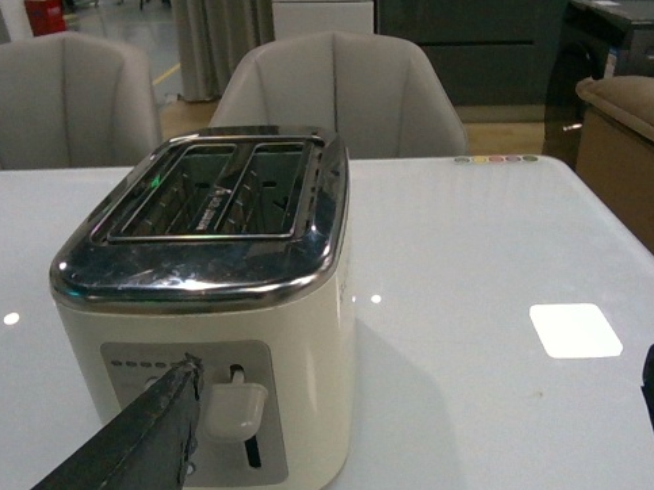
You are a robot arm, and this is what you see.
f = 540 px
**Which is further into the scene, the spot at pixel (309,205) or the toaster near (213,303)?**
The spot at pixel (309,205)

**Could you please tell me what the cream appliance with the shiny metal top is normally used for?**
It is normally used for toasting slices of bread.

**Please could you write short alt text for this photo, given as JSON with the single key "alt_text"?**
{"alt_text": "A cream toaster with a chrome top on a glossy white table, with upholstered chairs behind it"}

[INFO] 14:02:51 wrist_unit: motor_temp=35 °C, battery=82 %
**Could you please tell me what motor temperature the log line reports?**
35 °C

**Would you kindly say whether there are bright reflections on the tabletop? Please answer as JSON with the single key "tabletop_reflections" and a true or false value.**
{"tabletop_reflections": true}

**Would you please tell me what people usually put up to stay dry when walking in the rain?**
An umbrella

